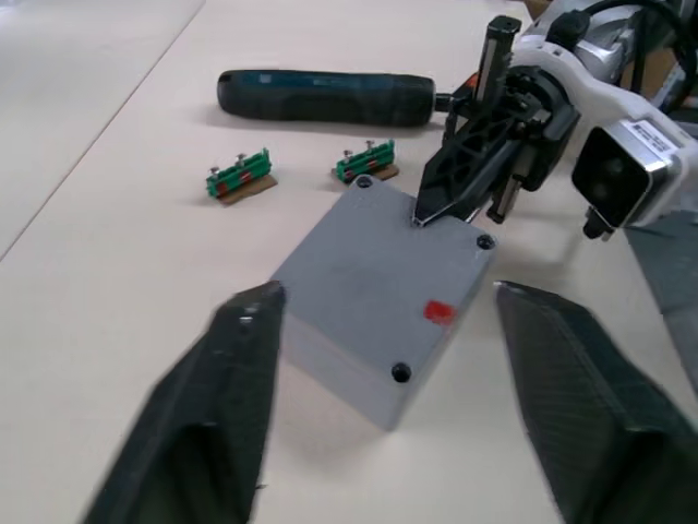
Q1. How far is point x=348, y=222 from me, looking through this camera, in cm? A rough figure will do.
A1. 20 cm

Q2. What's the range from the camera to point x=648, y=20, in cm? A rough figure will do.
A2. 23 cm

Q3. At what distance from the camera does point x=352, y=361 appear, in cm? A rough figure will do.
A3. 16 cm

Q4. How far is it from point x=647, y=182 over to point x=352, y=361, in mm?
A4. 146 mm

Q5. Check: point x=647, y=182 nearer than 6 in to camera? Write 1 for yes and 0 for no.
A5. 0

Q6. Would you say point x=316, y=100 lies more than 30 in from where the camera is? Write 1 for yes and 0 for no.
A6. 0

